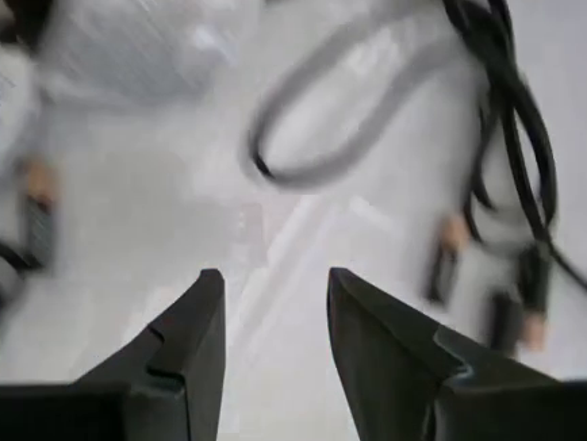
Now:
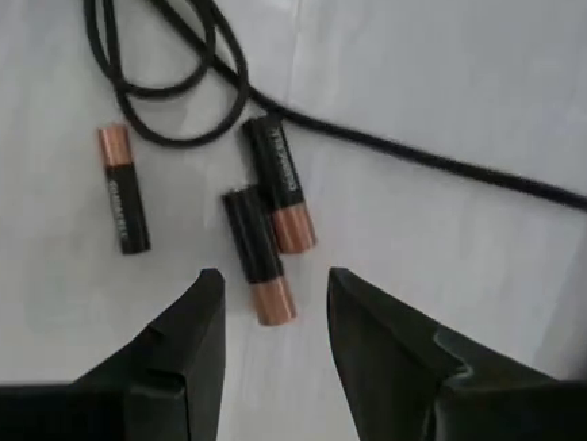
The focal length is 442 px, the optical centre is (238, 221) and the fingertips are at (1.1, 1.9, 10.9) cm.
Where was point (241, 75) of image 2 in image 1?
[546, 224]
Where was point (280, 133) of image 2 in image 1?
[551, 272]
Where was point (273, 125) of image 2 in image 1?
[554, 267]
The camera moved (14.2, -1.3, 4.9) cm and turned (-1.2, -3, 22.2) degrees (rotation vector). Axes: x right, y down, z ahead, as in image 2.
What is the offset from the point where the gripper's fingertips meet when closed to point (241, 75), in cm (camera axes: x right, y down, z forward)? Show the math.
In image 1: (546, 224)
Lens distortion: small
Corrected for the turn = (546, 224) rotated by (1.2, 3, -22.2) degrees = (557, 89)
Disparity in x = 557 - 241 = 316 px
Pixels from centre = 557 - 238 = 319 px
Depth = (focal length * move right - pixels from centre * move ahead) / disparity = (442 * 14.2 - 319 * 4.9) / 316 = (6276.4 - 1563.1) / 316 = 4713.3 / 316 = 14.9 cm
Right of the camera = (x - centre x) * depth / focal length = (241 - 238) * 14.9 / 442 = 0.1 cm
Down from the camera = (y - centre y) * depth / focal length = (75 - 221) * 14.9 / 442 = -4.9 cm
From the fingertips = (right, down, depth) - fingertips = (0.1, -4.9, 14.9) - (1.1, 1.9, 10.9) = (-1.0, -6.8, 4.0) cm
Is that point where the fingertips would close? no
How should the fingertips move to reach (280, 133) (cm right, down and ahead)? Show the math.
In image 1: (551, 272)
Lens distortion: small
Corrected for the turn = (551, 272) rotated by (1.2, 3, -22.2) degrees = (581, 133)
Disparity in x = 581 - 280 = 301 px
Pixels from centre = 581 - 238 = 343 px
Depth = (focal length * move right - pixels from centre * move ahead) / disparity = (442 * 14.2 - 343 * 4.9) / 301 = (6276.4 - 1680.7) / 301 = 4595.7 / 301 = 15.3 cm
Right of the camera = (x - centre x) * depth / focal length = (280 - 238) * 15.3 / 442 = 1.5 cm
Down from the camera = (y - centre y) * depth / focal length = (133 - 221) * 15.3 / 442 = -3.0 cm
From the fingertips = (right, down, depth) - fingertips = (1.5, -3.0, 15.3) - (1.1, 1.9, 10.9) = (0.4, -4.9, 4.4) cm
Is that point where the fingertips would close? no
